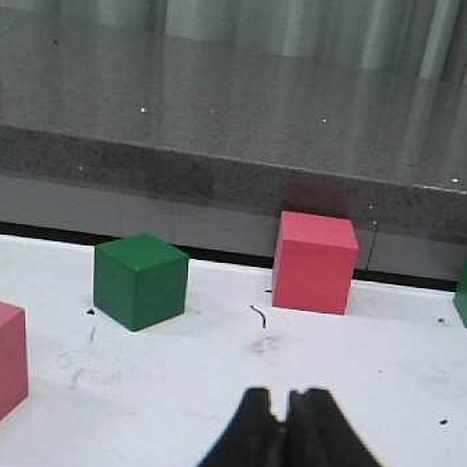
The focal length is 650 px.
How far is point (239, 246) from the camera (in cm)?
58.0
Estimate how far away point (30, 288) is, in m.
0.488
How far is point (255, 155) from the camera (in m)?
0.555
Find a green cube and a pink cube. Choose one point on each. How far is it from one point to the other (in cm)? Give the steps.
Green cube: pixel (140, 272), depth ≈ 44.0 cm
Pink cube: pixel (315, 248), depth ≈ 49.8 cm
Offset in the image plane ≈ 12.1 cm
Depth offset = 49.8 - 44.0 = 5.8 cm
Straight-line distance = sqrt(offset in the image plane^2 + depth offset^2) = sqrt(12.1^2 + 5.8^2) = 13.4 cm
